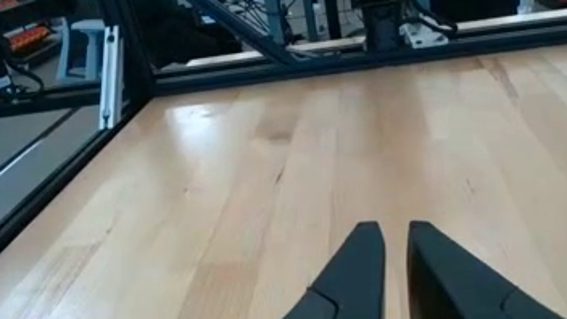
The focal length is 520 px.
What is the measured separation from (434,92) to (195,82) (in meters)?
0.35

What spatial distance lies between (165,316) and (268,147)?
0.24 m

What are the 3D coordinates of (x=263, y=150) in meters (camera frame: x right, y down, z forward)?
(-0.019, -0.009, 0.549)

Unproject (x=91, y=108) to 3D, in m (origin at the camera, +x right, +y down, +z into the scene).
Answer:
(-0.284, -0.076, 0.818)

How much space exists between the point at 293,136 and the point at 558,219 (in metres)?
0.29

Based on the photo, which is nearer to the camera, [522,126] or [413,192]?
[413,192]

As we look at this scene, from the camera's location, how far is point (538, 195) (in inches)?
14.95

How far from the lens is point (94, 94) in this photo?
80.5 cm

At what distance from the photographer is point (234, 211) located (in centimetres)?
45.2

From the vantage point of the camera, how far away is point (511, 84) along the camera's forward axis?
58.5 centimetres

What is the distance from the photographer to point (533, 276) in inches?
12.10

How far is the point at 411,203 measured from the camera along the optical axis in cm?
40.7

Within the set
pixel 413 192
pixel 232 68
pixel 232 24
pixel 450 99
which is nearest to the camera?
pixel 413 192

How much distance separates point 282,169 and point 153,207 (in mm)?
121

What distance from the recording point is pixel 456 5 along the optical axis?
107.85 inches

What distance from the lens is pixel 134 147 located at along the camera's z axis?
2.056ft

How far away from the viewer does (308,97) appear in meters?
0.67

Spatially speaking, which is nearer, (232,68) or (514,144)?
(514,144)

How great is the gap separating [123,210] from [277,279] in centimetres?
19.7

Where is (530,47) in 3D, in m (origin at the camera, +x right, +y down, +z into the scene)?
(0.340, -0.154, 0.687)

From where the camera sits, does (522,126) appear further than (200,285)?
Yes

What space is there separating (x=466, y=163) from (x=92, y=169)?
39.2 centimetres

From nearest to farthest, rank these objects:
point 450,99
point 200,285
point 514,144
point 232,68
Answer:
point 200,285, point 514,144, point 450,99, point 232,68
